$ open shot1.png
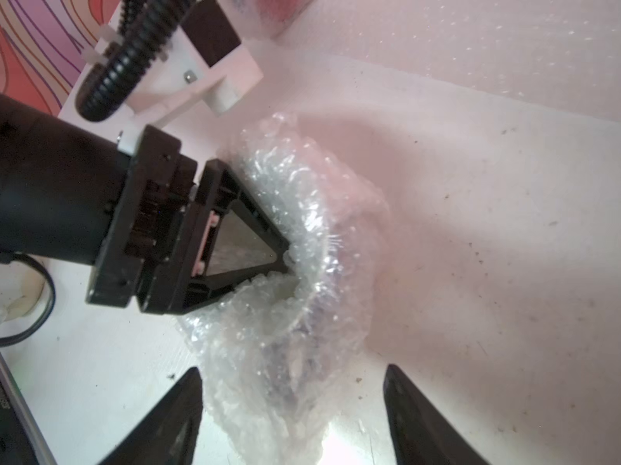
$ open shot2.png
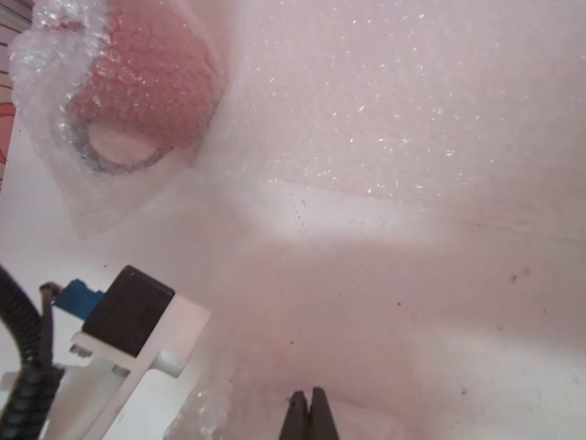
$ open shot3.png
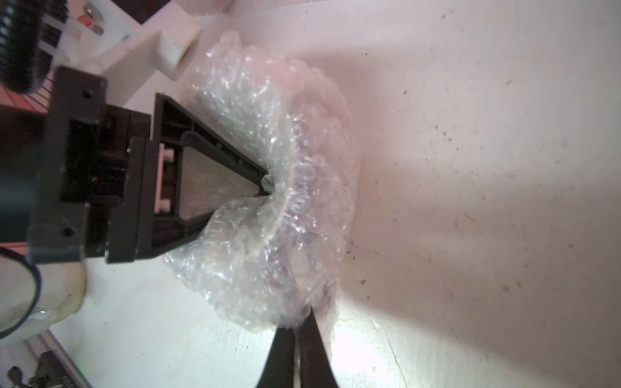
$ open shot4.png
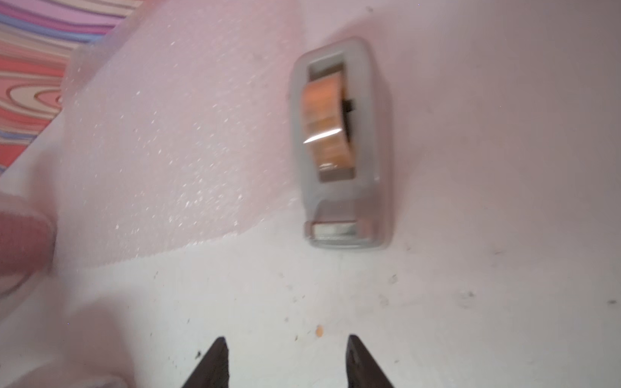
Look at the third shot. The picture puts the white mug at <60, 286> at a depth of 0.280 m.
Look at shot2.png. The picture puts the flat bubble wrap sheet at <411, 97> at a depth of 0.172 m.
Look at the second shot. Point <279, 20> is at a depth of 0.233 m.
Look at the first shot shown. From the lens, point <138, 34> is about 0.084 m away.
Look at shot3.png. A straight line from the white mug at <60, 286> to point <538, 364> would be 0.464 m long.
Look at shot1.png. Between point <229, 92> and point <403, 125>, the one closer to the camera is point <229, 92>.
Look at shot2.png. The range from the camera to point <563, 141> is 0.134 m.
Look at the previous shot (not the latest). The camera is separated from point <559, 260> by 0.111 m.
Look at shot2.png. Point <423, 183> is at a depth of 0.162 m.
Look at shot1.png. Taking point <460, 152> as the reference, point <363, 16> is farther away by 0.061 m.
